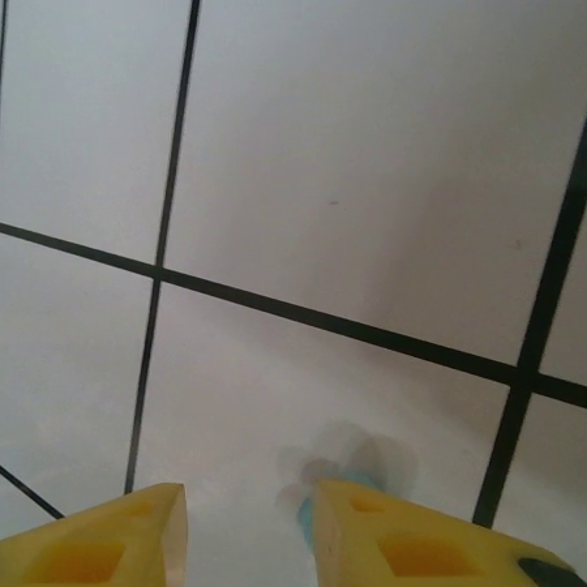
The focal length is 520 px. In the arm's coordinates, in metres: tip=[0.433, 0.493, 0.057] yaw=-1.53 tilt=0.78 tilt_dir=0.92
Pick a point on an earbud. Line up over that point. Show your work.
Earbud: at (365, 465)
Where the gripper would land: (340, 461)
Error right in the picture ≈ 0.007 m
Error up in the picture ≈ 0.001 m
Picture right, in the arm's axes = (cos(yaw), sin(yaw)) = (cos(-1.53), sin(-1.53)) = (0.041, -0.999)
Picture up, in the arm's axes = (-sin(yaw), cos(yaw)) = (0.999, 0.041)
Move = error right × picture right + error up × picture up = 0.007 × (0.041, -0.999) + 0.001 × (0.999, 0.041) = (0.001, -0.007) m
New position = tip + move = (0.433, 0.493) + (0.001, -0.007) = (0.434, 0.486) m
Distance to move = √(0.001² + (-0.007)²) = 0.007 m
Lined up before the move (within 0.02 m)? 0.007 < 0.02, so yes
